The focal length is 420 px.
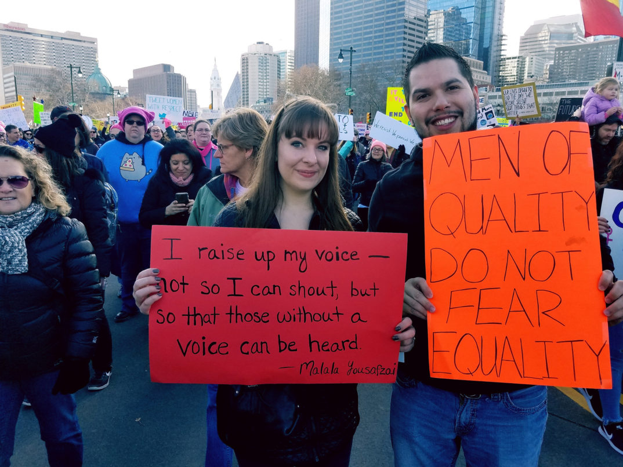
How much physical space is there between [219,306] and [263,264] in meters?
0.20

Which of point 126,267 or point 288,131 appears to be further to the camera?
point 126,267

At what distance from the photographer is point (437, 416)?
1.42 m

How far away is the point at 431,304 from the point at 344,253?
12.4 inches

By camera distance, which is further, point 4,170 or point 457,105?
point 4,170

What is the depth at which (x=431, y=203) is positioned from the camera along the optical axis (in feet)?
4.34

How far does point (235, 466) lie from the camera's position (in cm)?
269

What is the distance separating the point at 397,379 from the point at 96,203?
294cm

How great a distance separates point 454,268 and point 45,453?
2.92m

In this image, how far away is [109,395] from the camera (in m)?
3.39

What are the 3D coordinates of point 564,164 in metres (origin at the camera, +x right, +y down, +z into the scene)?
(0.74, -0.20, 1.22)

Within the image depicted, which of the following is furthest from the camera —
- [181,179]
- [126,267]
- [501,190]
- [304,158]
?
[126,267]

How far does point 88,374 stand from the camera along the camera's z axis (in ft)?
6.97

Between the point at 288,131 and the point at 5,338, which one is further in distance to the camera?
the point at 5,338

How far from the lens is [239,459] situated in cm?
149

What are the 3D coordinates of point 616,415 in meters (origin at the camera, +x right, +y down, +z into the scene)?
(2.02, 1.21, 2.78)

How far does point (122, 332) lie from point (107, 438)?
175 cm

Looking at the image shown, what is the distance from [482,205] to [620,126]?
5543 millimetres

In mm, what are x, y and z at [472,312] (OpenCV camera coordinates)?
(492, 240, 1282)

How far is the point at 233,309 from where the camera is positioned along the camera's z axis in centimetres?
136

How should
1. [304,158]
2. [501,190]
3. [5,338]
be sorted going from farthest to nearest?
[5,338] → [304,158] → [501,190]

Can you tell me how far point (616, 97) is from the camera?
5758 mm

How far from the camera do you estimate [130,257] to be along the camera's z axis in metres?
4.63
